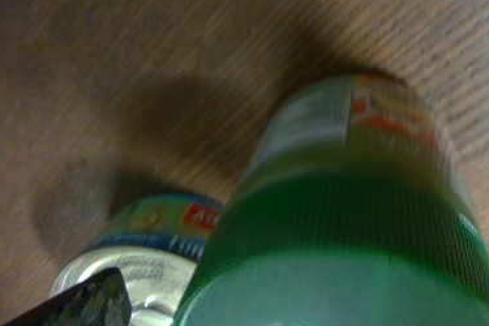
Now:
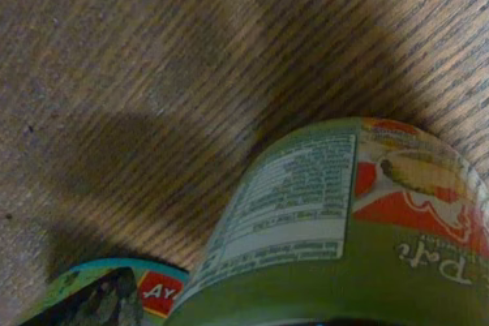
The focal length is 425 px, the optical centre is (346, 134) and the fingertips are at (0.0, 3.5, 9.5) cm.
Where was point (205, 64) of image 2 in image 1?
[243, 39]
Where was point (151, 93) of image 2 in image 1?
[202, 60]
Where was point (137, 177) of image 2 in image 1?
[187, 127]
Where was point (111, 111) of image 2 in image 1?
[170, 75]
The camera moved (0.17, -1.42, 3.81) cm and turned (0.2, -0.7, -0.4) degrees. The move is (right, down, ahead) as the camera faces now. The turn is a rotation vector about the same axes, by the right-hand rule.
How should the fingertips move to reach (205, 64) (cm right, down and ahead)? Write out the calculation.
Same point in image 1: (243, 39)
Lens distortion: small
Without the rotation = (243, 39) rotated by (-0.2, 0.7, 0.4) degrees = (249, 40)
Shift in x = 249 − 205 = 44 px
Pixels from centre = 249 − 346 = -97 px
Depth = (focal length × move right − pixels from centre × move ahead) / shift = (425 × 0.17 − (-97) × 3.81) / 44 = (72.25 − (-369.57)) / 44 = 441.82 / 44 = 10.0 cm
Right of the camera = (x − centre x) × depth / focal length = (205 − 346) × 10.0 / 425 = -3.3 cm
Down from the camera = (y − centre y) × depth / focal length = (64 − 134) × 10.0 / 425 = -1.6 cm
Offset = (right, down, depth) − fingertips = (-3.3, -1.6, 10.0) − (0.0, 3.5, 9.5) = (-3.3, -5.1, 0.5) cm
Is that point where the fingertips would close? no
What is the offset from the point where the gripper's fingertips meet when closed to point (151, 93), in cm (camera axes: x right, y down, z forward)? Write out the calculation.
Same point in image 1: (202, 60)
Lens distortion: small
Without the rotation = (202, 60) rotated by (-0.2, 0.7, 0.4) degrees = (208, 61)
Shift in x = 208 − 151 = 57 px
Pixels from centre = 208 − 346 = -138 px
Depth = (focal length × move right − pixels from centre × move ahead) / shift = (425 × 0.17 − (-138) × 3.81) / 57 = (72.25 − (-525.78)) / 57 = 598.03 / 57 = 10.5 cm
Right of the camera = (x − centre x) × depth / focal length = (151 − 346) × 10.5 / 425 = -4.8 cm
Down from the camera = (y − centre y) × depth / focal length = (93 − 134) × 10.5 / 425 = -1.0 cm
Offset = (right, down, depth) − fingertips = (-4.8, -1.0, 10.5) − (0.0, 3.5, 9.5) = (-4.8, -4.5, 1.0) cm
Is that point where the fingertips would close? no
